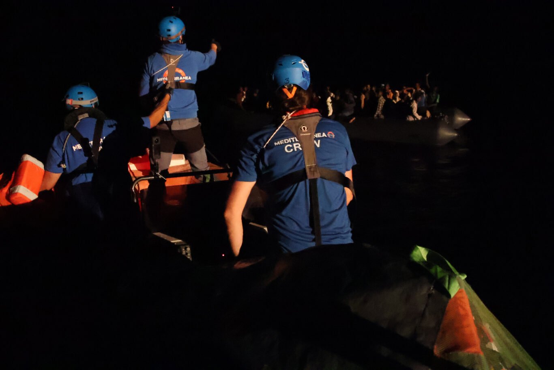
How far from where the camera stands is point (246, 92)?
22594mm

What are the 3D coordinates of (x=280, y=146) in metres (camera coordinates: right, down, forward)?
(0.02, -0.22, 2.96)

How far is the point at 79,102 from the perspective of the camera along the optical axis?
5289 millimetres

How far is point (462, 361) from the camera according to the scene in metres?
1.85

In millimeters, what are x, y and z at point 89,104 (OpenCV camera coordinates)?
(-1918, -827, 5359)

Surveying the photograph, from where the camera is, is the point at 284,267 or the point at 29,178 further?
the point at 29,178

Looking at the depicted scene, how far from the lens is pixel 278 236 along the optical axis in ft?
10.3

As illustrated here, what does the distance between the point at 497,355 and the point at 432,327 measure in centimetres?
31

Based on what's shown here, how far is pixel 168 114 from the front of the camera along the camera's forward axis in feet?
20.7

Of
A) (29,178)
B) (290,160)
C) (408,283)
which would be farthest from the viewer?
(29,178)

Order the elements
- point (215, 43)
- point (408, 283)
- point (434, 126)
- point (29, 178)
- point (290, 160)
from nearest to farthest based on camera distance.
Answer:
point (408, 283) → point (290, 160) → point (29, 178) → point (215, 43) → point (434, 126)

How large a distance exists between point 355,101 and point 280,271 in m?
18.7

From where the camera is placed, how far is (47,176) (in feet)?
17.0

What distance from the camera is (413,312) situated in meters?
1.95

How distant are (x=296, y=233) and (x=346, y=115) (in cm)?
1651

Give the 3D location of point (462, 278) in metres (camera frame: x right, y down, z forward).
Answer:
(0.75, 0.38, 2.11)

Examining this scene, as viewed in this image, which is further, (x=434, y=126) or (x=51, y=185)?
(x=434, y=126)

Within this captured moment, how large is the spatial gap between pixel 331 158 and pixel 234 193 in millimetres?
605

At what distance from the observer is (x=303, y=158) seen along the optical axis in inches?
117

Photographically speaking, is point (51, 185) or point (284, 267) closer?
point (284, 267)

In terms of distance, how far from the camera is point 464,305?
6.58 ft

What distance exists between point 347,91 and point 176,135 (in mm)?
14024

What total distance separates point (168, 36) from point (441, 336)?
5118mm
